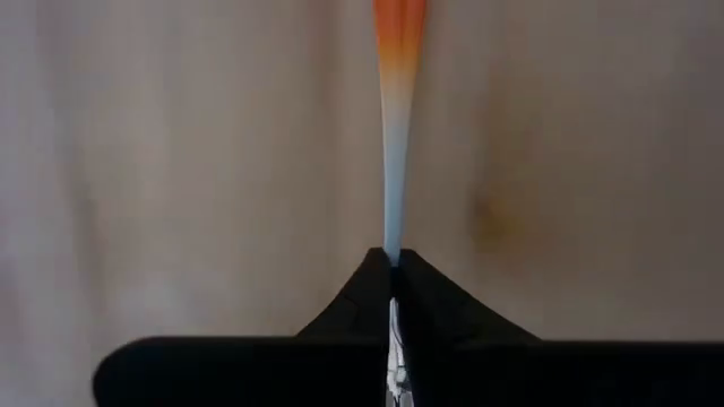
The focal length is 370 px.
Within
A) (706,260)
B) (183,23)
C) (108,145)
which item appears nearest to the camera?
(706,260)

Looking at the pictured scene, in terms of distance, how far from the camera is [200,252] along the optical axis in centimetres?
15.3

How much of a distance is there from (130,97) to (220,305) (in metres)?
0.093

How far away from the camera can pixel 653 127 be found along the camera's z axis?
9.7 centimetres

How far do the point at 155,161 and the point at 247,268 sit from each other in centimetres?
5.9

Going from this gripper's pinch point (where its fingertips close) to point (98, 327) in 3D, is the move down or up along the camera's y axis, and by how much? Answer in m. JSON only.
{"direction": "down", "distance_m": 0.042}

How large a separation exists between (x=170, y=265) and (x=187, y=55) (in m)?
0.088

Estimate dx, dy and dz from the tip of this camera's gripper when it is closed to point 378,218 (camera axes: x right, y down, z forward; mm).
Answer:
(-5, -15, 16)

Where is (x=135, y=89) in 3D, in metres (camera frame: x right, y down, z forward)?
(-0.092, -0.047, 0.146)

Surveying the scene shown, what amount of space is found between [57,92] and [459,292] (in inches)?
7.42

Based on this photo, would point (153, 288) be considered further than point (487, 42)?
Yes

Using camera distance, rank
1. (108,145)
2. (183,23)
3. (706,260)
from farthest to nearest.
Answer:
1. (108,145)
2. (183,23)
3. (706,260)

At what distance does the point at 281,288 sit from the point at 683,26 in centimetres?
14.7

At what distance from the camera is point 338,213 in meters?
0.130

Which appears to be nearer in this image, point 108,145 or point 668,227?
point 668,227

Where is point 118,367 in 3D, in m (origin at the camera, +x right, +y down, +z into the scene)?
(-0.023, 0.015, 0.034)

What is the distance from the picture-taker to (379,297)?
73 millimetres

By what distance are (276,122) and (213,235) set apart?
0.055 m

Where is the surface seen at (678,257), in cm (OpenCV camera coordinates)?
(8.8, 1.4, 10.1)

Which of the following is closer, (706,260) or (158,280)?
(706,260)

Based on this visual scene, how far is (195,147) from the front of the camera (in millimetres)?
143

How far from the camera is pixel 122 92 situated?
14.8cm

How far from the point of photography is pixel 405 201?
121mm

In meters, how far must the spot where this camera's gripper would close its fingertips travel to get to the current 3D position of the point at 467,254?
0.026

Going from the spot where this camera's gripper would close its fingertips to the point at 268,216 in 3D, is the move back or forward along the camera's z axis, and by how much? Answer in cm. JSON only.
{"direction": "forward", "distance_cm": 3.0}

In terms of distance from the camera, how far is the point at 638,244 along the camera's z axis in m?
0.103

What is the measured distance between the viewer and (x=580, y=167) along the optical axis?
104 millimetres
